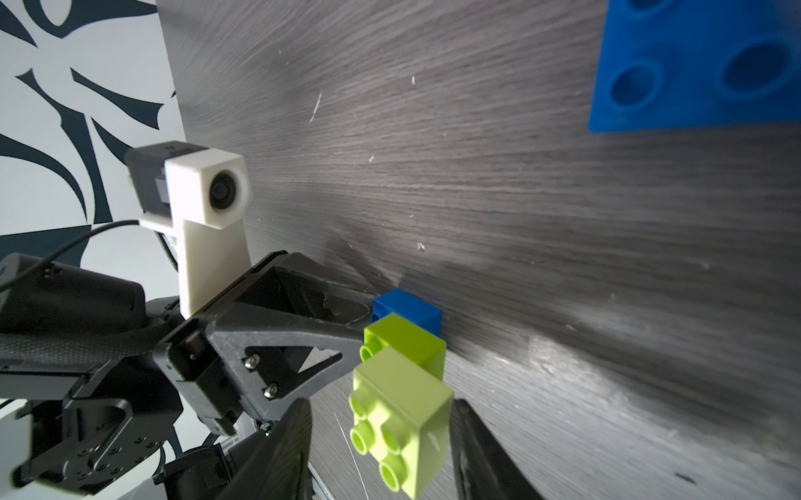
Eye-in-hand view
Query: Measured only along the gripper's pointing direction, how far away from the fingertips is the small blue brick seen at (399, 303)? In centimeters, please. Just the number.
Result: 6.0
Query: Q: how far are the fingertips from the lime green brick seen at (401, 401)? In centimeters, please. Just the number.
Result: 0.6
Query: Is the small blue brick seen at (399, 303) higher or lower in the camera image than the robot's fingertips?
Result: higher
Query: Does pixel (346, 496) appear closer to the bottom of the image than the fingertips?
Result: yes
